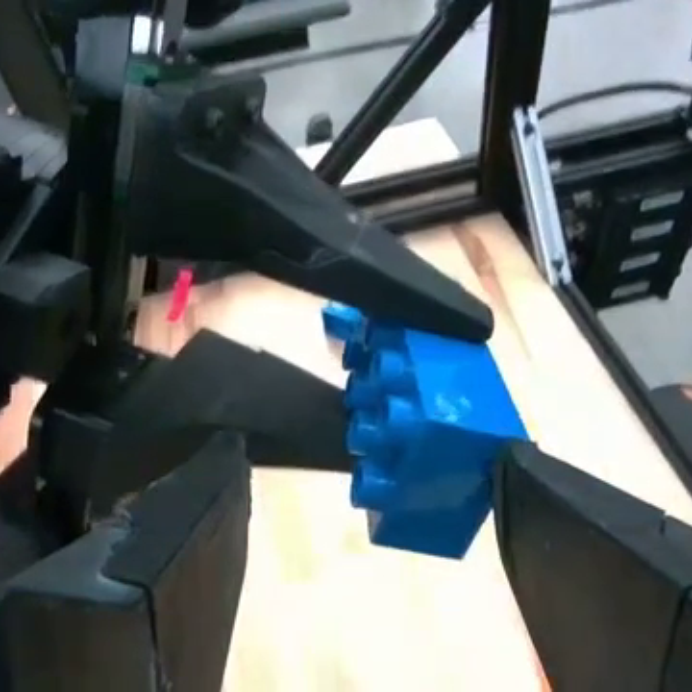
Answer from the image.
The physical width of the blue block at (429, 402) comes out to 3.1 centimeters.
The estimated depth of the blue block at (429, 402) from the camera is 10.6 centimeters.
